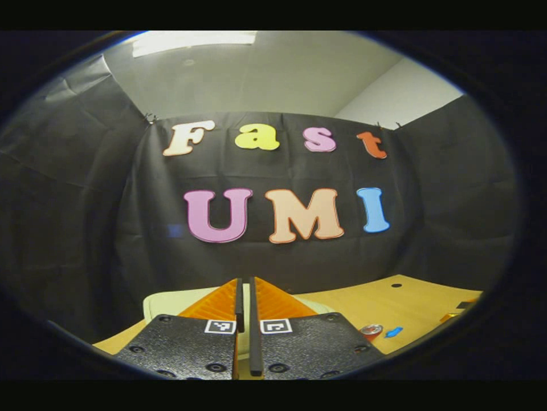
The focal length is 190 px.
Input: How far away does the surface at (359, 149) sit from the point where this was shot?
A: 20.0 cm
B: 42.8 cm
C: 196.1 cm
D: 91.6 cm
Output: D: 91.6 cm
Input: The surface at (361, 267) — depth?
A: 17.3 cm
B: 28.6 cm
C: 47.3 cm
D: 78.2 cm
Output: D: 78.2 cm
Input: Tell me the distance from the viewpoint to the surface at (123, 249).
A: 137.5 cm
B: 64.2 cm
C: 294.6 cm
D: 30.0 cm
Output: B: 64.2 cm
